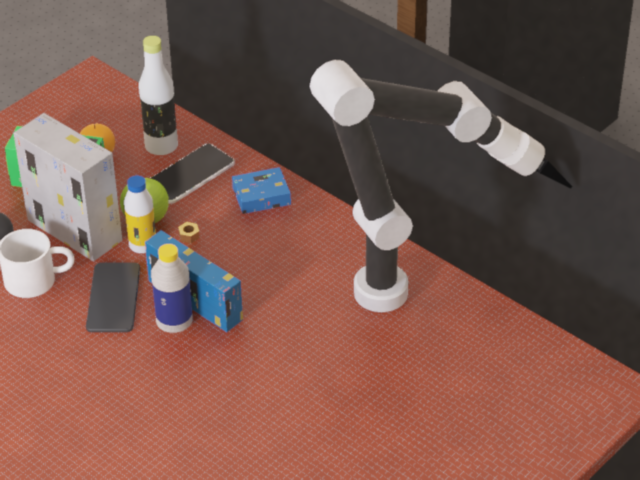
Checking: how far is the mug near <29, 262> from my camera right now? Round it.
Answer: 2.8 m
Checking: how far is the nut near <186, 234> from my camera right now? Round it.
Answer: 3.0 m
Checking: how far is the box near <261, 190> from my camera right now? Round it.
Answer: 3.0 m
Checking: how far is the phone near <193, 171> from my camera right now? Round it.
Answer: 3.1 m
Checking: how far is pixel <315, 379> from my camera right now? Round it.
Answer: 2.8 m
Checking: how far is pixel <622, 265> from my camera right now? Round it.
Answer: 3.0 m
